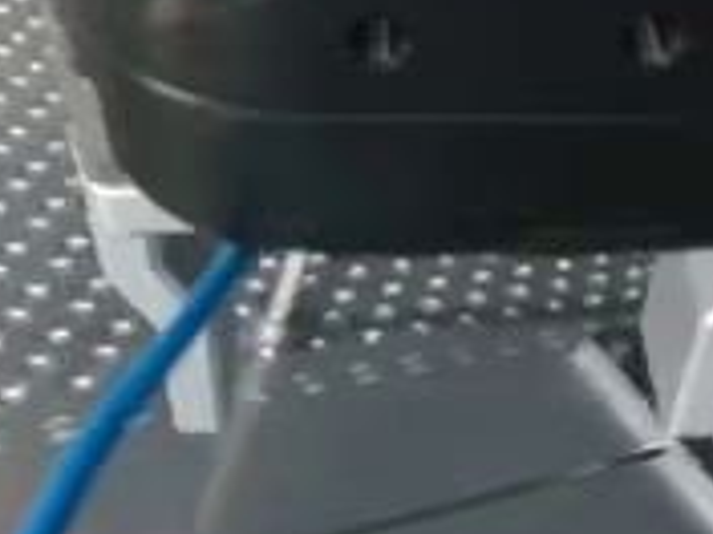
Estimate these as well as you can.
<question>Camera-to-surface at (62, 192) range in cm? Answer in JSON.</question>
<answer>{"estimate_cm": 41.3}</answer>
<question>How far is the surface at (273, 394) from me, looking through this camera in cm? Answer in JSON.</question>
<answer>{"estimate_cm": 36.7}</answer>
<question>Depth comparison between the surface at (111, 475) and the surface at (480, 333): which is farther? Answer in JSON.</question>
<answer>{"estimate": "surface at (480, 333)"}</answer>
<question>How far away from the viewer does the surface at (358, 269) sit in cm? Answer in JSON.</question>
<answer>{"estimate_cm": 42.8}</answer>
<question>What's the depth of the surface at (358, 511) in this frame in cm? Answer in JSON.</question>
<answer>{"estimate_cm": 34.0}</answer>
